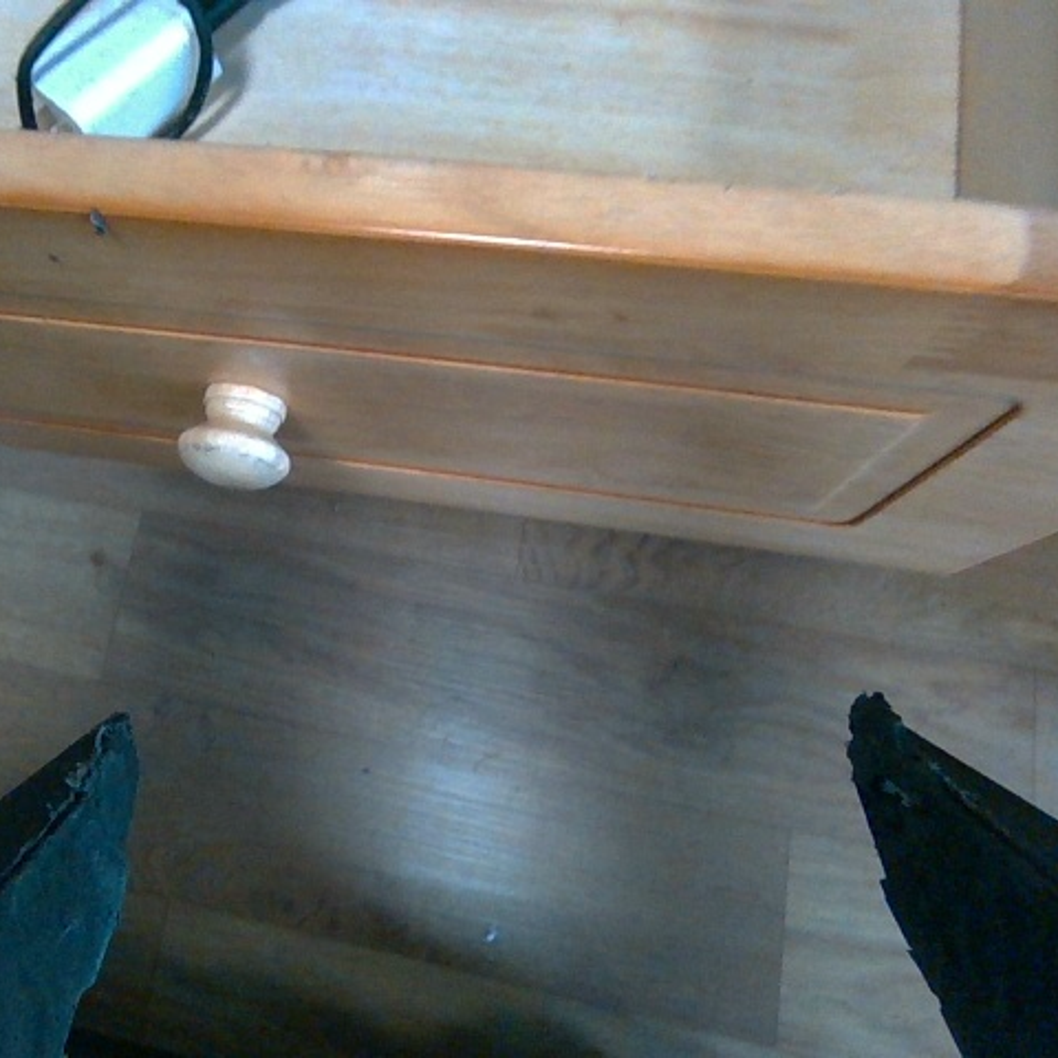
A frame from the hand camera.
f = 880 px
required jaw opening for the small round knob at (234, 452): 0.8 in.
